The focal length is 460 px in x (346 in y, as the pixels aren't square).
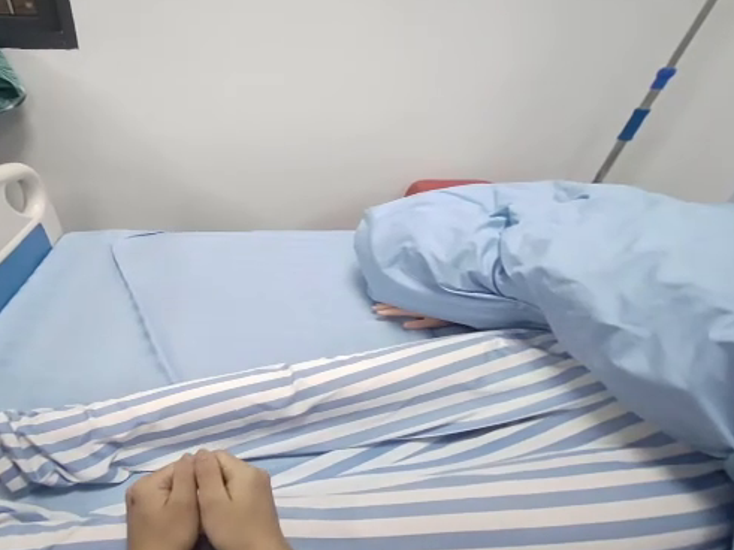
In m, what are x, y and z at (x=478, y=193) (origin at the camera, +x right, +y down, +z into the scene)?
(0.169, -0.175, 0.797)

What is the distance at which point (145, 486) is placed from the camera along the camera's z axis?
0.362 metres

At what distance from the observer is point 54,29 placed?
1008 mm

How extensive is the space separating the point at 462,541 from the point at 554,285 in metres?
0.349

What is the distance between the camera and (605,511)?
48.4 cm

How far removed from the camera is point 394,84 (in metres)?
1.380

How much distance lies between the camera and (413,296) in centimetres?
79.5

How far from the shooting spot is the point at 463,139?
1548mm

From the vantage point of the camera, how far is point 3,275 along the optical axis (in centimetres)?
70.6

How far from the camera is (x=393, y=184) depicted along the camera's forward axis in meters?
1.564

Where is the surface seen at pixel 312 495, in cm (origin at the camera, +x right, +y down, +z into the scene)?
(-5.5, 27.7, 45.1)

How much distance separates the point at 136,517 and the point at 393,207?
0.650 meters

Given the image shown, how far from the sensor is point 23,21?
99.8cm

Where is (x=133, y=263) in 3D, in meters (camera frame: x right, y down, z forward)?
(-0.482, -0.032, 0.883)

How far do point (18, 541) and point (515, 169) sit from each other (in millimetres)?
1602
